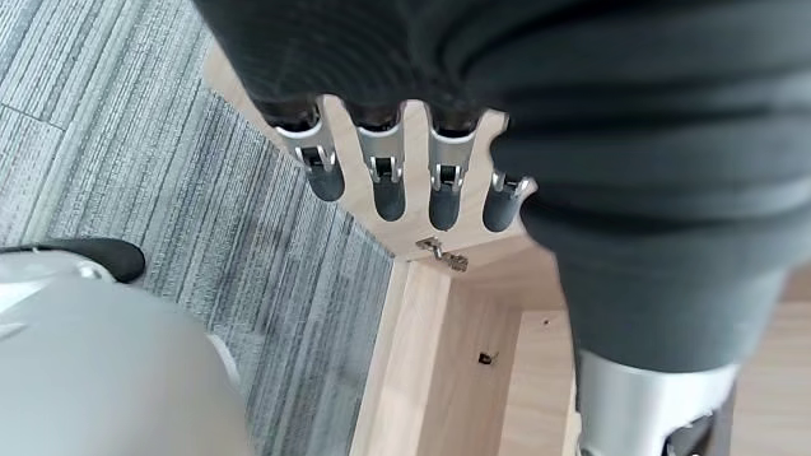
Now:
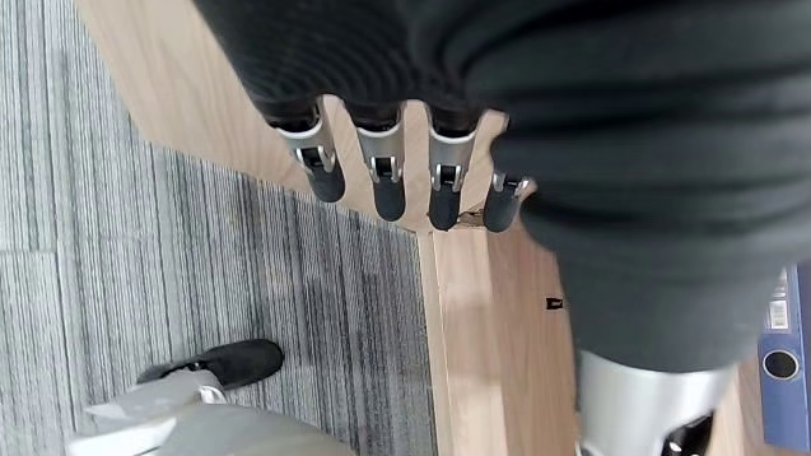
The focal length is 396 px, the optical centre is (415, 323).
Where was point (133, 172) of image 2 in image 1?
[172, 99]
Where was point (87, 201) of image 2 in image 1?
[117, 103]
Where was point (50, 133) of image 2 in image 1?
[112, 31]
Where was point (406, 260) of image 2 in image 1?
[378, 278]
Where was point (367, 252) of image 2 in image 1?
[348, 257]
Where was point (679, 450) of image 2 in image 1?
on the gripper
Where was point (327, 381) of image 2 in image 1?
[271, 356]
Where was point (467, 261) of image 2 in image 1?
[431, 297]
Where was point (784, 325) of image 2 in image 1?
hidden
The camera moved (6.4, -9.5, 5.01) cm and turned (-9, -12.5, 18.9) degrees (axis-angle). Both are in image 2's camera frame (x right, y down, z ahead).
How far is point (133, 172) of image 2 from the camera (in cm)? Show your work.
Match in image 1: (172, 99)
Lens distortion: small
Without the rotation = (172, 99) rotated by (9, 12.5, -18.9) degrees = (198, 122)
Parallax in x = 198 - 133 = 65 px
Pixels from centre = 198 - 415 = -217 px
Depth = (focal length · move right - pixels from centre · move ahead) / parallax = (396 · 6.4 - (-217) · 5.01) / 65 = (2534.4 - (-1087.17)) / 65 = 3621.57 / 65 = 55.7 cm
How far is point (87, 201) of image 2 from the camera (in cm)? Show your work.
Match in image 1: (117, 103)
Lens distortion: small
Without the rotation = (117, 103) rotated by (9, 12.5, -18.9) degrees = (159, 147)
Parallax in x = 159 - 87 = 72 px
Pixels from centre = 159 - 415 = -256 px
Depth = (focal length · move right - pixels from centre · move ahead) / parallax = (396 · 6.4 - (-256) · 5.01) / 72 = (2534.4 - (-1282.56)) / 72 = 3816.96 / 72 = 53.0 cm
